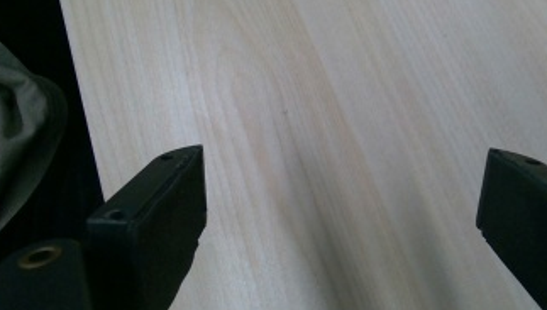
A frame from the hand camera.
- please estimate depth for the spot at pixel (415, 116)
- Approximately 13.9 cm.
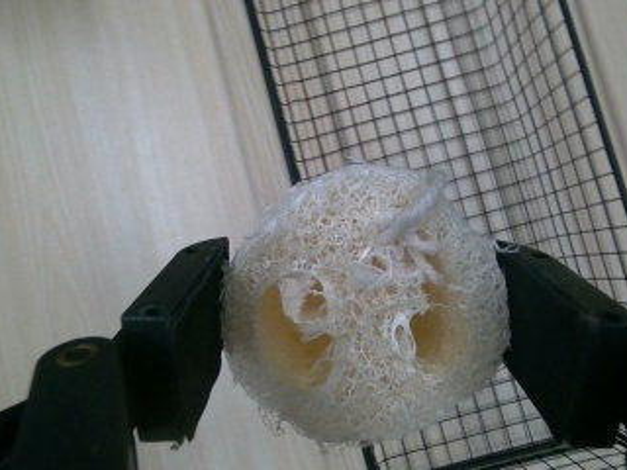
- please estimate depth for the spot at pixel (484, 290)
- Approximately 7.6 cm.
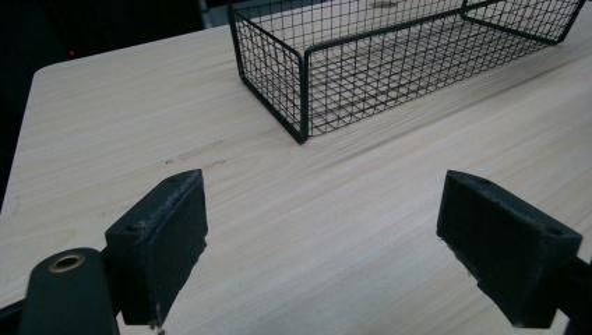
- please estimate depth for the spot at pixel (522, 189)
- Approximately 21.4 cm.
